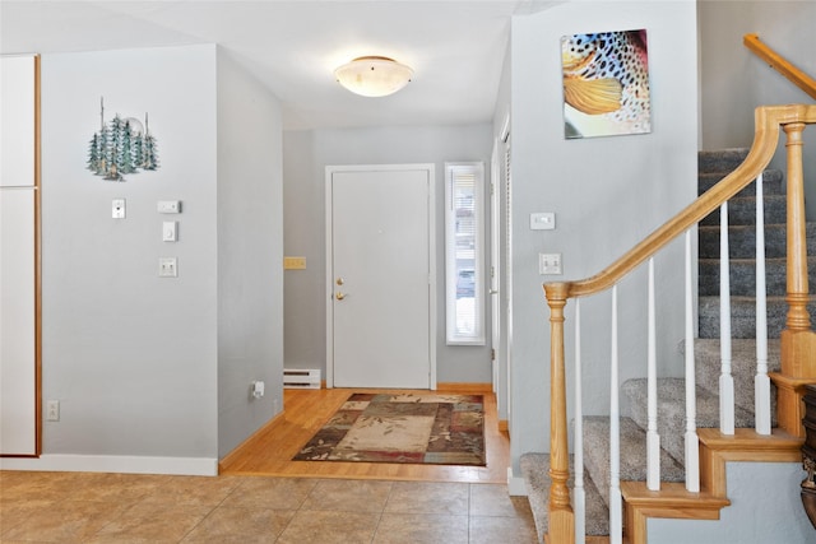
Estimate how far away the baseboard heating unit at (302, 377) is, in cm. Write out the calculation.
Endpoints: (283, 378), (321, 378)
Real size ≈ 36.1 cm
Apparent size = 321 - 283 = 38 px
Focal length ≈ 540 px
Distance from the camera = focal length × real size / apparent size = 540 × 36.1 / 38 = 513.0 cm
